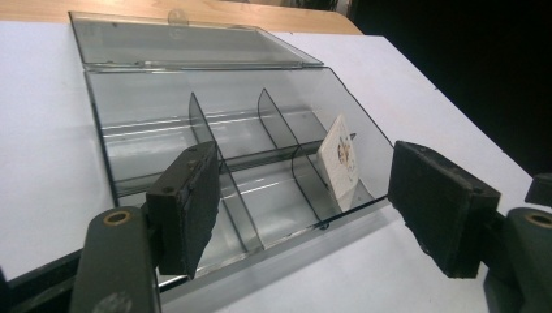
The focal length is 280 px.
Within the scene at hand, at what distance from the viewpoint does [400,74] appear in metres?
0.396

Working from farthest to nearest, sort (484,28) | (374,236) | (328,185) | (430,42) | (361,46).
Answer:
1. (430,42)
2. (484,28)
3. (361,46)
4. (374,236)
5. (328,185)

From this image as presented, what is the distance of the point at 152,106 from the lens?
0.644 feet

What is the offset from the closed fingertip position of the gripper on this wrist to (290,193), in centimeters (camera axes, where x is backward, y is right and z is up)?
(-9.2, 0.1, -2.1)

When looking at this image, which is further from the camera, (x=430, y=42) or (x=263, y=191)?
(x=430, y=42)

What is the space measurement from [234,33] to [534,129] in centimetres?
96.8

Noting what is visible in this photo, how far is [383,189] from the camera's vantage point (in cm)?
21.9

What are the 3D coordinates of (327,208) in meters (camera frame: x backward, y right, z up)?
(-0.204, 0.038, -0.038)

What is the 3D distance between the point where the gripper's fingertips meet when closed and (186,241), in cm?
5.6

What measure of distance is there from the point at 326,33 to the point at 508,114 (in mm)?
784

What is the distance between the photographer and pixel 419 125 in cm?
33.9

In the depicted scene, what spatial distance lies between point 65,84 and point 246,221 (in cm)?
16.1

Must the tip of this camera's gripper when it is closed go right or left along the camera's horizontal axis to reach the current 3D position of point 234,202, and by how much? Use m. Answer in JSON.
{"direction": "left", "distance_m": 0.034}

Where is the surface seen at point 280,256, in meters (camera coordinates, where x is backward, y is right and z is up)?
(-0.177, 0.004, -0.063)

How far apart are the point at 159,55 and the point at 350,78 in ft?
0.740

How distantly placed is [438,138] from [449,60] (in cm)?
83.7

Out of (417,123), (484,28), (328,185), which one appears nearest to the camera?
(328,185)

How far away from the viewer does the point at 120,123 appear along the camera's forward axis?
19.2 cm

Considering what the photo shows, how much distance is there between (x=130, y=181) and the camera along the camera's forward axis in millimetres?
161

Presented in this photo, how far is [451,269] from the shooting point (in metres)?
0.070

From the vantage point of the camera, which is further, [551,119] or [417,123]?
[551,119]

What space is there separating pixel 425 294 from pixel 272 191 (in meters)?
0.130

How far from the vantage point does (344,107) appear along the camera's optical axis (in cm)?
23.8

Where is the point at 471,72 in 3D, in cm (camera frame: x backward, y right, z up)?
(-93.3, 65.9, 27.8)

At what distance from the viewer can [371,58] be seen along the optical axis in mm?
400

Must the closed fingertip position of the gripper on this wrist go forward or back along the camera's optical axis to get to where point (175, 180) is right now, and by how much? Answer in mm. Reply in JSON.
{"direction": "back", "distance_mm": 42}

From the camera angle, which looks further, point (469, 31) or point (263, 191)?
point (469, 31)
